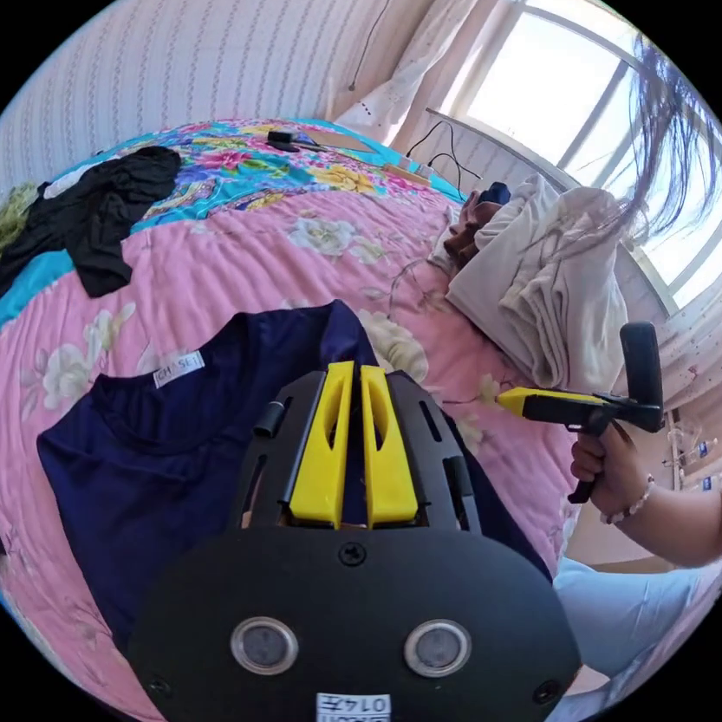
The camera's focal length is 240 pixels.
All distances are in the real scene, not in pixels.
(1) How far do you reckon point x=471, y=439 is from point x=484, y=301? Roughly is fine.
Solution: 22 cm
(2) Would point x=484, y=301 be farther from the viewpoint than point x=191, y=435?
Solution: yep
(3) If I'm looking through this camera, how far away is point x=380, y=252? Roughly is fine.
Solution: 42 cm
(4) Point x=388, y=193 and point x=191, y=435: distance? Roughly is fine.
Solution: 79 cm
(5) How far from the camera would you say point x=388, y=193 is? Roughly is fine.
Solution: 65 cm
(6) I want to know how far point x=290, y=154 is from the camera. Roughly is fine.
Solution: 62 cm
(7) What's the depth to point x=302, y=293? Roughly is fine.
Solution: 32 cm
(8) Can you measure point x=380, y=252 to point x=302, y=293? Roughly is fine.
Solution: 18 cm
